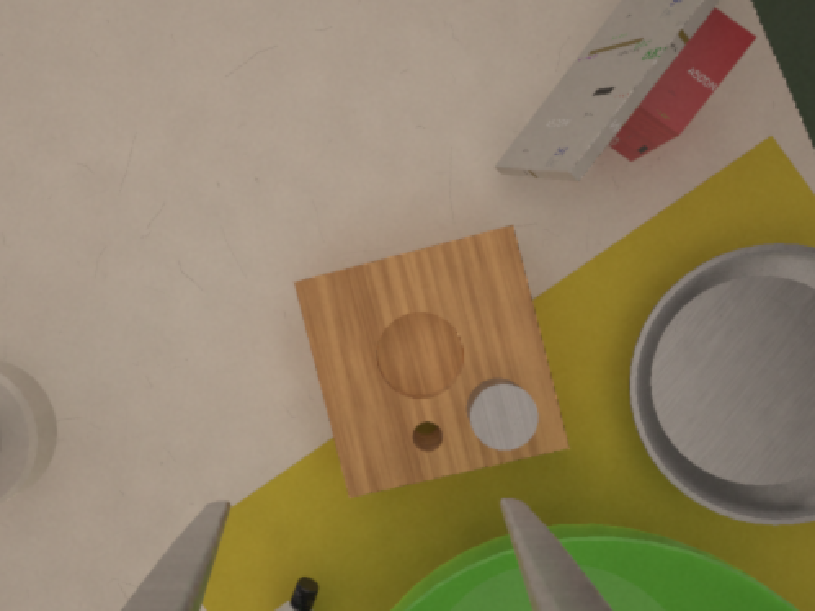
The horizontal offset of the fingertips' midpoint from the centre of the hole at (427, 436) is 1 inch.
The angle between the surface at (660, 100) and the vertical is 90 degrees.
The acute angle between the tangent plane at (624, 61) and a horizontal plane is 66 degrees.
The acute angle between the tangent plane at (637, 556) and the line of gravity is 46 degrees.
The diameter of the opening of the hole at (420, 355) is 2 inches.
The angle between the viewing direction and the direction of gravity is 2 degrees.
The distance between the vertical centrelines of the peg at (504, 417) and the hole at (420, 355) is 2 inches.
